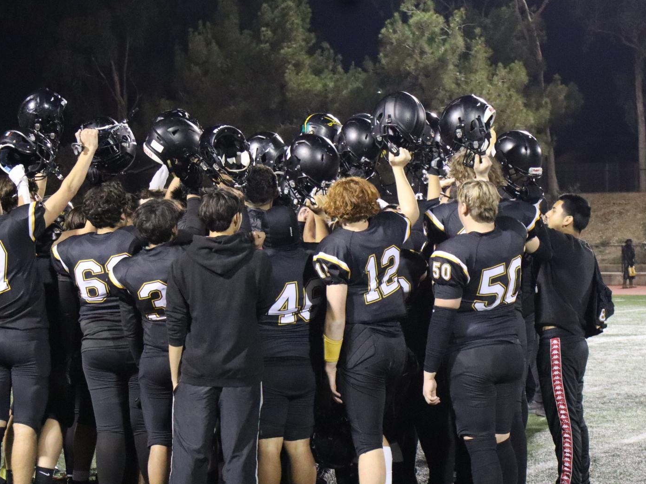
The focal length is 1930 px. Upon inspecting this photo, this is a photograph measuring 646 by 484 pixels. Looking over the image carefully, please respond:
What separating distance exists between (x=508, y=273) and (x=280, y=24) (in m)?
63.1

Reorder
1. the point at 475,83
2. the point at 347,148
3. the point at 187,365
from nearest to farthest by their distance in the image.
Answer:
the point at 187,365
the point at 347,148
the point at 475,83

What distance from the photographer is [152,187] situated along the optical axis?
13.5 metres

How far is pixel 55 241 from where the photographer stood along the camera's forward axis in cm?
1261

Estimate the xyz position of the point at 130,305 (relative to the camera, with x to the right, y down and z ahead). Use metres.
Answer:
(-1.08, 0.36, 10.84)

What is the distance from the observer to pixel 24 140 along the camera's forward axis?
42.3 ft

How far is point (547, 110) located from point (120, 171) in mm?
64697

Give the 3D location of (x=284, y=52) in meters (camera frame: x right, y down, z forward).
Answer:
(-1.44, -7.00, 71.24)

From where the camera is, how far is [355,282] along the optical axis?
34.4 ft

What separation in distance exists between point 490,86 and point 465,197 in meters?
64.1

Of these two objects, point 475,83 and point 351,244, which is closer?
point 351,244

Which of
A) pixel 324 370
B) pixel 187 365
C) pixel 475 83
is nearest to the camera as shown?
pixel 187 365

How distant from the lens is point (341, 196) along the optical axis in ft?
34.6

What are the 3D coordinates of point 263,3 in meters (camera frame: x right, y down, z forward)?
(-2.30, -9.31, 75.15)

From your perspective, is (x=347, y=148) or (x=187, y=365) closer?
(x=187, y=365)

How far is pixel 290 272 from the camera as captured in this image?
34.8 ft

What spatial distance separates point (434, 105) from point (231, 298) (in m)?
63.3

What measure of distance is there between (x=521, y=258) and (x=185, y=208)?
2102 millimetres

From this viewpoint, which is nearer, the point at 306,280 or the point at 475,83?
the point at 306,280

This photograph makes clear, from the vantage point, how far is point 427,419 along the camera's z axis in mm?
12139

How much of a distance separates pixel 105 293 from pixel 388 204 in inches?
71.6

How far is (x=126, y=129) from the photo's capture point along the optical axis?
1355 cm

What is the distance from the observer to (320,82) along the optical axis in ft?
232
